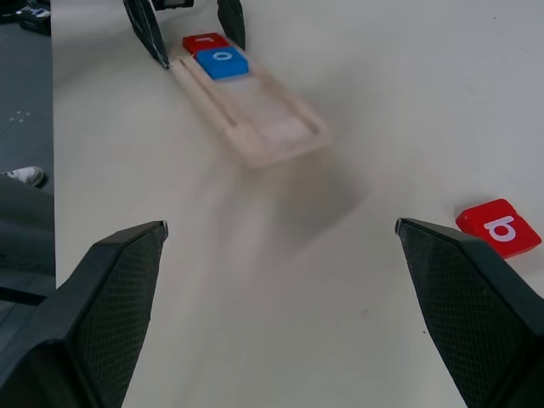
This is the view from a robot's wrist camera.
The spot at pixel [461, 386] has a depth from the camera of 2.8 in.
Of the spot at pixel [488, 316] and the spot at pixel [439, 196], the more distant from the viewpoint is the spot at pixel [439, 196].
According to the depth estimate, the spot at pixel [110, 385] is 2.6 in from the camera.
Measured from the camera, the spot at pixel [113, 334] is 2.6 in away.
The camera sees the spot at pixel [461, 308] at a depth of 2.8 in.
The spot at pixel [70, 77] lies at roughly 10.4 in from the camera.
